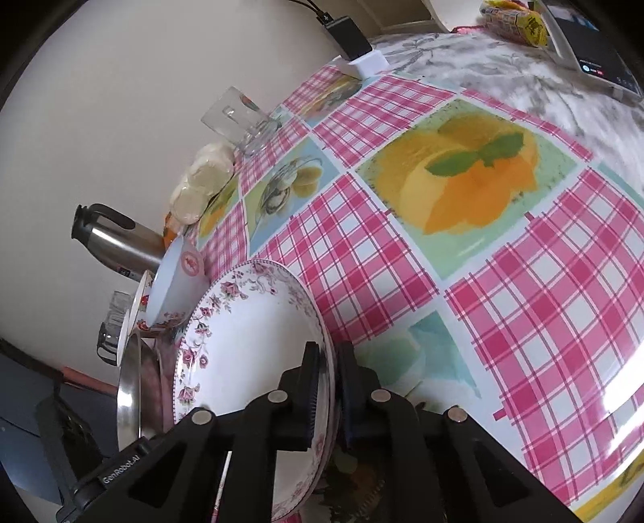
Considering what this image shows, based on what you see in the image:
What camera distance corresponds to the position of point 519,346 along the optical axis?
0.073 meters

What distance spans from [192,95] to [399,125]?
504 millimetres

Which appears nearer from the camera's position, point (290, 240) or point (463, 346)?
point (463, 346)

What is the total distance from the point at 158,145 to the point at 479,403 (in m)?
0.690

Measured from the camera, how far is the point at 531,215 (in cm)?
8.5

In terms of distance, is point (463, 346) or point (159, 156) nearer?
point (463, 346)

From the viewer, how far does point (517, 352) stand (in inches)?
2.89

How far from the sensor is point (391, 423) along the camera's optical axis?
6.3 centimetres

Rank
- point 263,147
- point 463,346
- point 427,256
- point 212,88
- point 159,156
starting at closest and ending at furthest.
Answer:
1. point 463,346
2. point 427,256
3. point 263,147
4. point 212,88
5. point 159,156

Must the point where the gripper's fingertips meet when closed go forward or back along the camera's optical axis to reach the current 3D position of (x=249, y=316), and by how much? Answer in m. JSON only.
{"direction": "forward", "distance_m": 0.056}

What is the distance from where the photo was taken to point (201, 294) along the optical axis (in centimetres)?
24.3

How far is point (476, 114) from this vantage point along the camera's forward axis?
0.397ft

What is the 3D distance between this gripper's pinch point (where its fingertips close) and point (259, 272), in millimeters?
80

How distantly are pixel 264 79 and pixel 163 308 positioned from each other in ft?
1.685

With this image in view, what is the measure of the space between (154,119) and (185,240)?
1.435ft

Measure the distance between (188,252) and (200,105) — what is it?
0.429m

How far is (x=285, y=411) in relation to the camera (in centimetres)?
7.4

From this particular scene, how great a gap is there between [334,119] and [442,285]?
0.229 metres

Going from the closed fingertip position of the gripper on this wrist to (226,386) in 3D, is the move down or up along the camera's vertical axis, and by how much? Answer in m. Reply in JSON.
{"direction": "down", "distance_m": 0.045}

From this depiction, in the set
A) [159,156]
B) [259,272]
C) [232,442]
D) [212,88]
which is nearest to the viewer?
[232,442]

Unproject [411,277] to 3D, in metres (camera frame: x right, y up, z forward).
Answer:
(0.042, 0.003, 0.118)

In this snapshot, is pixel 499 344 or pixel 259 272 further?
pixel 259 272

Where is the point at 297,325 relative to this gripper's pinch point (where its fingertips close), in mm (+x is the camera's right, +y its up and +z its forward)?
(-20, 9, 30)

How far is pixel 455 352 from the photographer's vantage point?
91 millimetres

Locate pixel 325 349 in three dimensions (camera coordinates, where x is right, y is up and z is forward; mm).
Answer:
(0, -30, 111)

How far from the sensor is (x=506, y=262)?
89mm

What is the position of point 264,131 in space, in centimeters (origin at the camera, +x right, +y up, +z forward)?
(-10.3, 25.1, 34.4)
